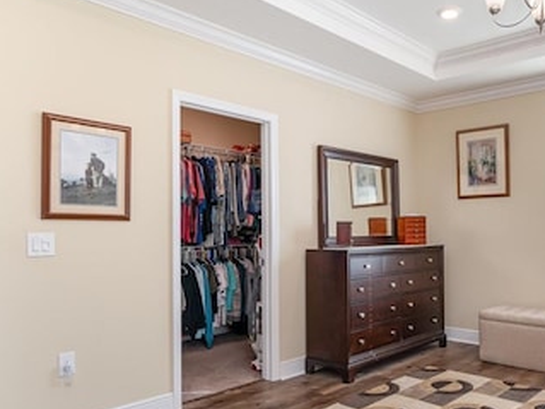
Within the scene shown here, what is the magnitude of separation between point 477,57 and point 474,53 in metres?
0.04

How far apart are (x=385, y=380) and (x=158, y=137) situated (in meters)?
2.37

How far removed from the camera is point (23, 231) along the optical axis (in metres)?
2.86

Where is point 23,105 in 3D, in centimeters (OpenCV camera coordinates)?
(-125, -49, 293)

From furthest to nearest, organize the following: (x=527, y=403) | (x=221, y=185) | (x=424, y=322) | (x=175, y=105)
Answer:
1. (x=221, y=185)
2. (x=424, y=322)
3. (x=175, y=105)
4. (x=527, y=403)

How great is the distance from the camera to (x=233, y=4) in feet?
10.7

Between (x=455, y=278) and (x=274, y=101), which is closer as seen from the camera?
(x=274, y=101)

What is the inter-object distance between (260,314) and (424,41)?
2721mm

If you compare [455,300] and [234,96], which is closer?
[234,96]

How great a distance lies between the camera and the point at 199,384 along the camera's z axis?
3.81 meters

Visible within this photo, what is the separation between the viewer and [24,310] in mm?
2814

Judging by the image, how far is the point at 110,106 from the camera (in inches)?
126

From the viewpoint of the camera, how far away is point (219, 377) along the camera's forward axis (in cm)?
397

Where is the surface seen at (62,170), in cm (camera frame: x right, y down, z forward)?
(-111, -16, 300)

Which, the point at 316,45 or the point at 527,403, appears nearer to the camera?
the point at 527,403

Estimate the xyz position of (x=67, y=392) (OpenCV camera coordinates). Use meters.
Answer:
(-1.11, 1.07, 2.89)

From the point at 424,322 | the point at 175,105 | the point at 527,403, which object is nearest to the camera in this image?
the point at 527,403

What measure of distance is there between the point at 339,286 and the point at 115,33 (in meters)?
2.21

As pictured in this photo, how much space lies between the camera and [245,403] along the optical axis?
3.31 metres

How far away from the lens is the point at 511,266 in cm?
425

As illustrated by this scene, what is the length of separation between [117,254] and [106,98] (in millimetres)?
920

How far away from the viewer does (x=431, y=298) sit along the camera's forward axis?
4394 mm

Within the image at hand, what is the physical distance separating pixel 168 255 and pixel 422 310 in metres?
2.37
